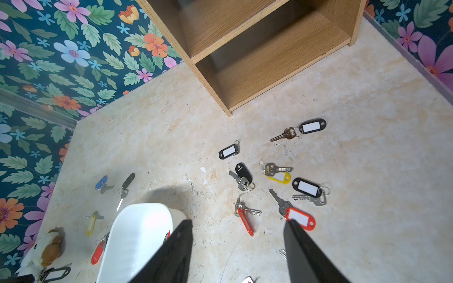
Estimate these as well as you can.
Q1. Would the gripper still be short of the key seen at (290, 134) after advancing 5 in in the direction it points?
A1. yes

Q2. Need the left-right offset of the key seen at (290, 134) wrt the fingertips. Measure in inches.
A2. right 4.5 in

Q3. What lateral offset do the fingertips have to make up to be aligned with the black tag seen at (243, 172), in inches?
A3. right 0.7 in

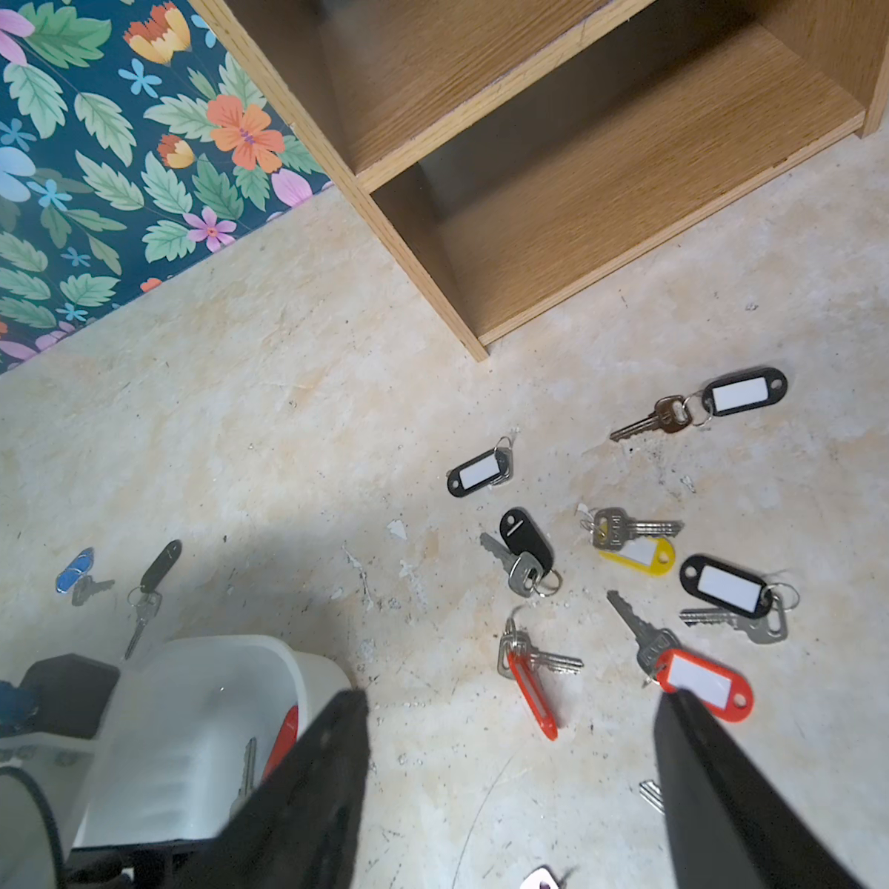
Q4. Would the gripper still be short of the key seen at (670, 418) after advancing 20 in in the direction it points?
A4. no

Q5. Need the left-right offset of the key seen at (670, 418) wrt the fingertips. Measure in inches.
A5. right 4.3 in

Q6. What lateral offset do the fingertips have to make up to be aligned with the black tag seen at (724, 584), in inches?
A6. right 4.9 in

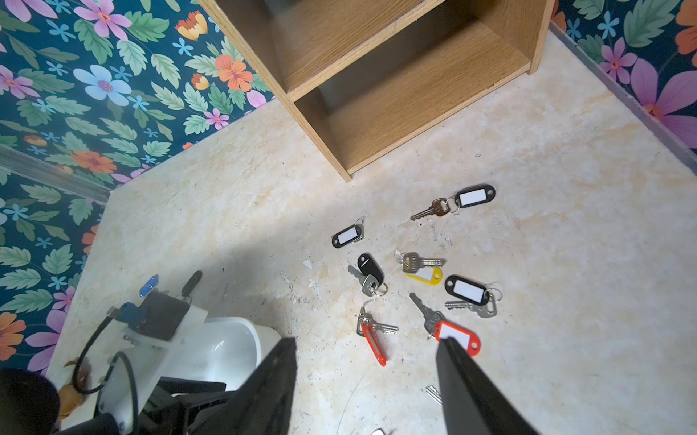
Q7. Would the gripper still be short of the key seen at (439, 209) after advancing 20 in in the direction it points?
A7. no

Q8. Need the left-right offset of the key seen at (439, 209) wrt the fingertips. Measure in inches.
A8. right 4.1 in

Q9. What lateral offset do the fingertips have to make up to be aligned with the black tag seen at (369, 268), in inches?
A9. right 0.5 in

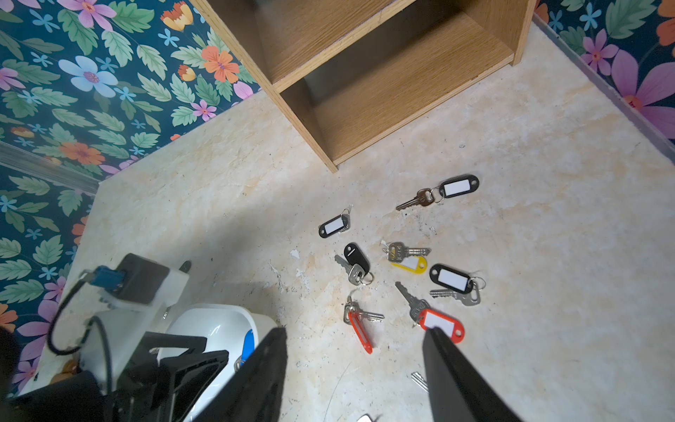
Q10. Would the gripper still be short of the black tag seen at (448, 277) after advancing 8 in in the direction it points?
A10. no

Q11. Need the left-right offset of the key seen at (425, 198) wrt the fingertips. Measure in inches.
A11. right 4.1 in

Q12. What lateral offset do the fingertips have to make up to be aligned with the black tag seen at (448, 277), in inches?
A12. right 4.6 in

